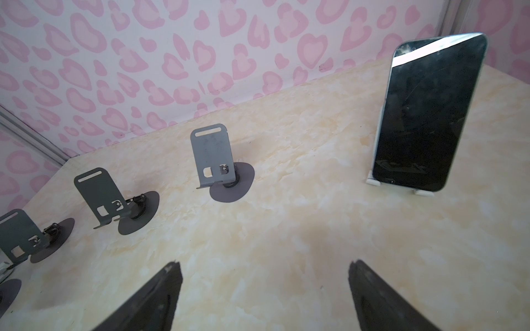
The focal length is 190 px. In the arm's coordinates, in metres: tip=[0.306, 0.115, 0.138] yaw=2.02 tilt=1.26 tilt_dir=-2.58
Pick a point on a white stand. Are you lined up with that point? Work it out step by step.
White stand: pixel (373, 181)
Going straight down, the gripper lands at: (303, 315)
Gap right in the image ≈ 0.111 m
Gap up in the image ≈ 0.123 m
Image right, in the arm's axes = (cos(yaw), sin(yaw)) = (cos(2.02), sin(2.02)) = (-0.434, 0.901)
Image up, in the arm's axes = (-sin(yaw), cos(yaw)) = (-0.901, -0.434)
Move = gap right × image right + gap up × image up = 0.111 × (-0.434, 0.901) + 0.123 × (-0.901, -0.434) = (-0.159, 0.047) m
Goal = tip + move = (0.306, 0.115) + (-0.159, 0.047) = (0.147, 0.162) m
Distance to move = √((-0.159)² + 0.047²) = 0.166 m
Lined up (within 0.02 m)? 0.166 ≥ 0.02, so no
